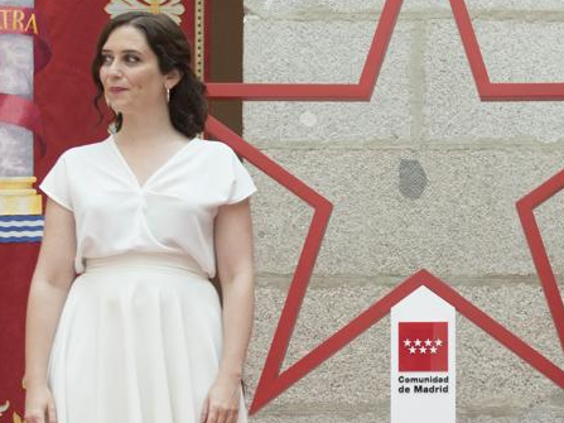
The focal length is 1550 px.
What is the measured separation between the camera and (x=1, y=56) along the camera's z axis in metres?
4.58

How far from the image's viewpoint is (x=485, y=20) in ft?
14.1

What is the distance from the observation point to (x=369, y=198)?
428 centimetres

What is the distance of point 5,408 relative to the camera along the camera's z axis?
4519 millimetres

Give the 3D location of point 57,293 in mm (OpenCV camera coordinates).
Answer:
(-501, 185, 3546)

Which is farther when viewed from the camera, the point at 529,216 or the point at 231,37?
the point at 231,37

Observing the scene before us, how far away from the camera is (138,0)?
4561mm

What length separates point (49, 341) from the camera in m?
3.52

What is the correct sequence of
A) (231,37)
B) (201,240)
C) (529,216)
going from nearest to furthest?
(201,240) → (529,216) → (231,37)

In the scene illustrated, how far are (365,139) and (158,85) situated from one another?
883 millimetres

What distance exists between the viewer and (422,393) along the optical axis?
13.5 feet

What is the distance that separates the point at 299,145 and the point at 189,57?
0.76 m

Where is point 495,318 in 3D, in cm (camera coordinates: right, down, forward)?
(58, 29, 419)

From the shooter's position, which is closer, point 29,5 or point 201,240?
point 201,240

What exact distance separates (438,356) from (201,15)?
4.06 feet

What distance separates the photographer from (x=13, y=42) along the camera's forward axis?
4579 mm

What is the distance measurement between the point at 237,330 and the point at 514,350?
1028mm

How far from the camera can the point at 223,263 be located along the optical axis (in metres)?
3.56

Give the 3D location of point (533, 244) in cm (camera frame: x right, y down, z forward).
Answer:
(69, 9, 421)

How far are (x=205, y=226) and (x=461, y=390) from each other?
1.04 meters

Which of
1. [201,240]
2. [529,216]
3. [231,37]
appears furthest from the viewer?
[231,37]

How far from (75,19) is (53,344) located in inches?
53.3
